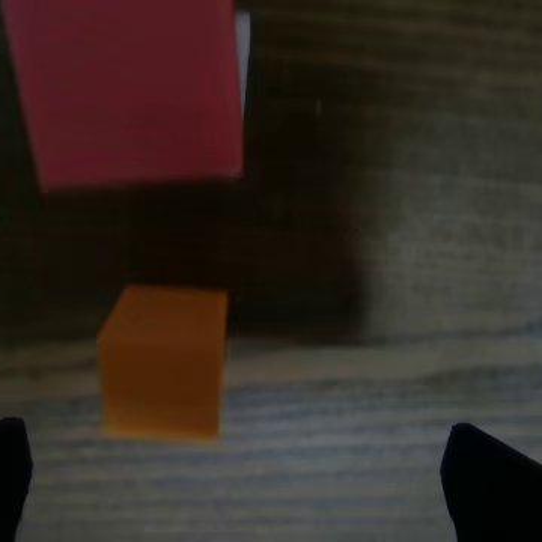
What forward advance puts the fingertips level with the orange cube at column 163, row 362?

1.0cm

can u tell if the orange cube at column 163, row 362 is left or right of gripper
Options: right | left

left

